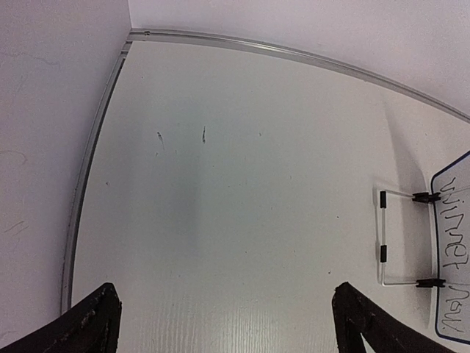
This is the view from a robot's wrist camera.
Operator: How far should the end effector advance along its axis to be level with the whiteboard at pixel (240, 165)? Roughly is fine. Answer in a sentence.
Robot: The gripper's remaining advance to be level with the whiteboard at pixel (240, 165) is 25 centimeters.
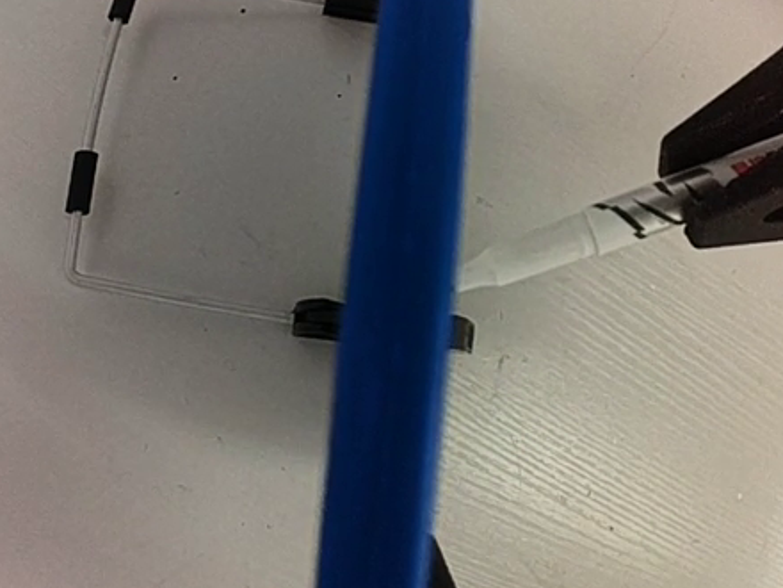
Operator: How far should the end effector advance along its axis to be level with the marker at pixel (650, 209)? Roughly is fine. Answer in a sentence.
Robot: The gripper's remaining advance to be level with the marker at pixel (650, 209) is 4 centimeters.
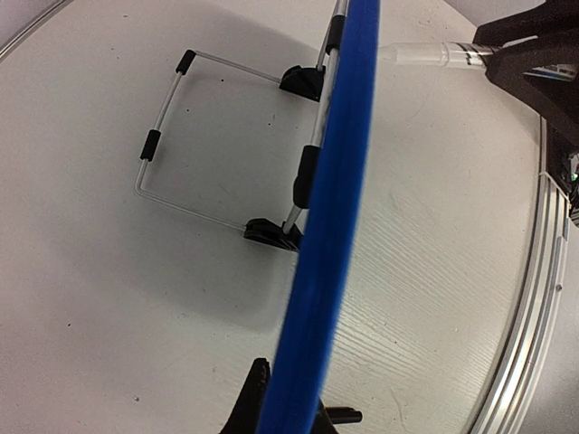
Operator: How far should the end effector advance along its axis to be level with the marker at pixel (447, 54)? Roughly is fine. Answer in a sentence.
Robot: The gripper's remaining advance to be level with the marker at pixel (447, 54) is 5 centimeters.
